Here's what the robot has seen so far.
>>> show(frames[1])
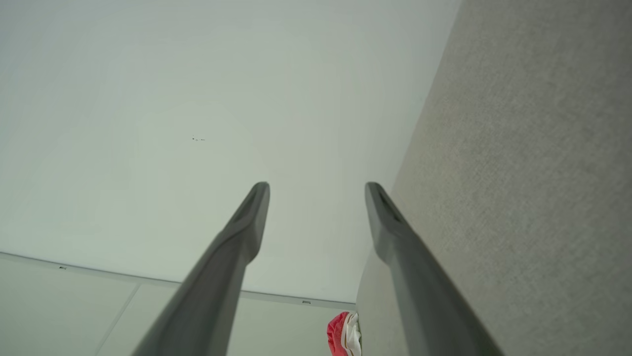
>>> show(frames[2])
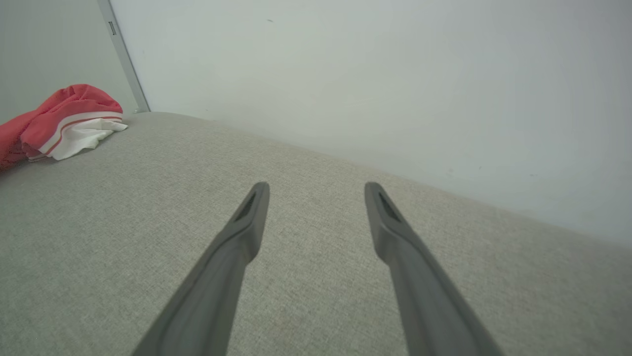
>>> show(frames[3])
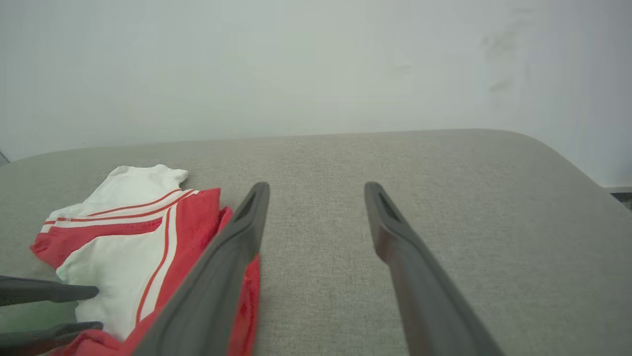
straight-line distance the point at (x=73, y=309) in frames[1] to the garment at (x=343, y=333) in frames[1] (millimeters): 990
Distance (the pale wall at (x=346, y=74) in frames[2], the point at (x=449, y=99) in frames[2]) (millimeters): 176
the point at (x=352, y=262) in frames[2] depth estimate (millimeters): 188
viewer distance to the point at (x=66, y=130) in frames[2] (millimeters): 335
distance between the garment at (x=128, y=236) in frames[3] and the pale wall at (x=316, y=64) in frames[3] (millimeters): 445
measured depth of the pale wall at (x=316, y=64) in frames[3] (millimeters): 507
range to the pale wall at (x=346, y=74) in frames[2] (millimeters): 425
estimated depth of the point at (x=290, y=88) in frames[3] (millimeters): 538
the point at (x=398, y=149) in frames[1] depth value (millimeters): 628
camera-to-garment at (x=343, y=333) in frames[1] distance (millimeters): 623
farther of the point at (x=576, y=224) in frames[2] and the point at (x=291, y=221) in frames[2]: point at (x=576, y=224) in frames[2]
